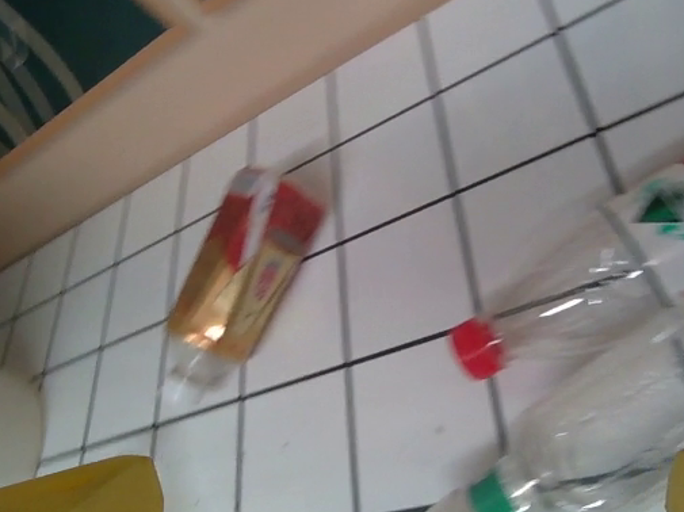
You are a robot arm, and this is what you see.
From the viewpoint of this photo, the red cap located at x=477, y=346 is 274 mm away.
